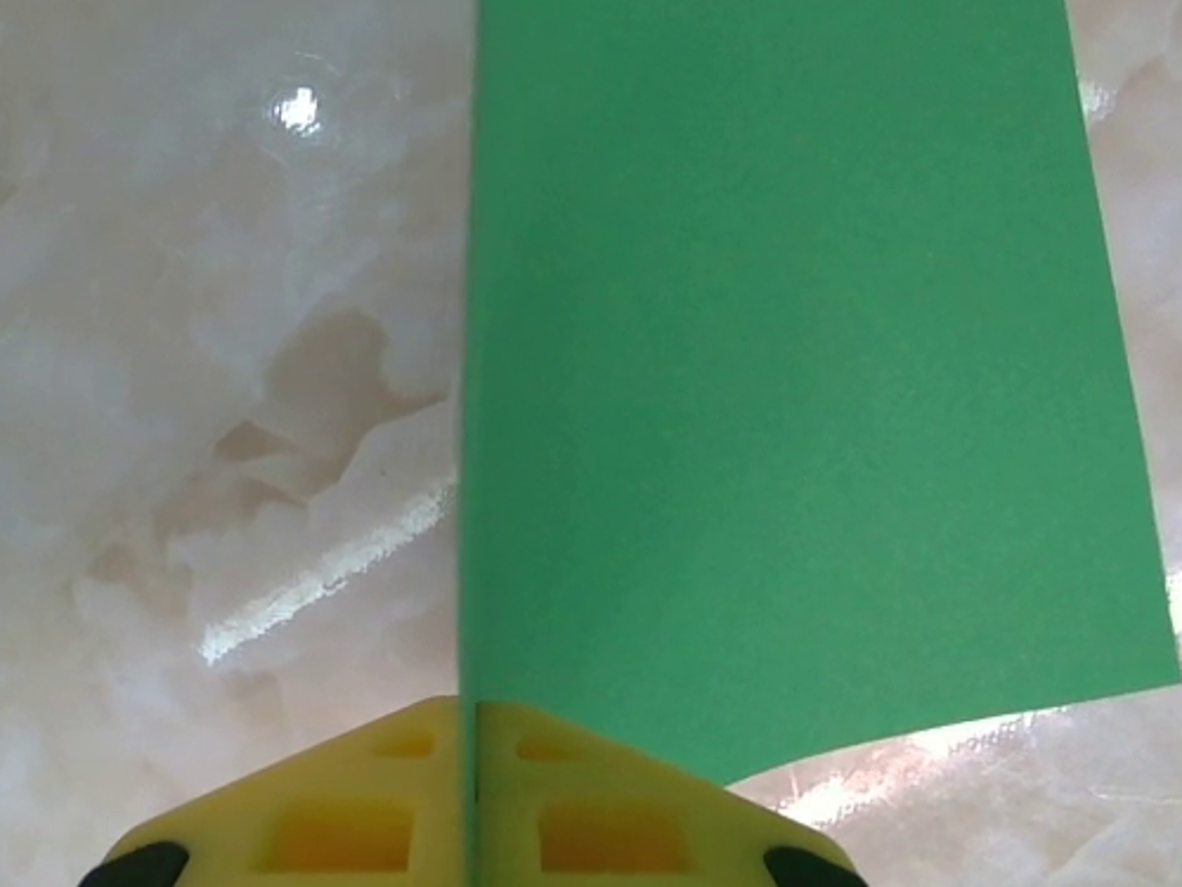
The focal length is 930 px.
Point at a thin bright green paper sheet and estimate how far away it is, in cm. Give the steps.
Pixel: (807, 476)
Opposite edges: (469, 306), (1114, 306)
Size in the image = 1114 - 469 = 645 px
Actual size ≈ 11.2 cm
Depth = focal length · actual size / size in the image = 930 · 11.2 / 645 = 16.1 cm
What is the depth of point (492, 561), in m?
0.168
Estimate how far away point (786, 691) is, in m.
0.166
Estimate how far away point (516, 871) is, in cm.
6.3
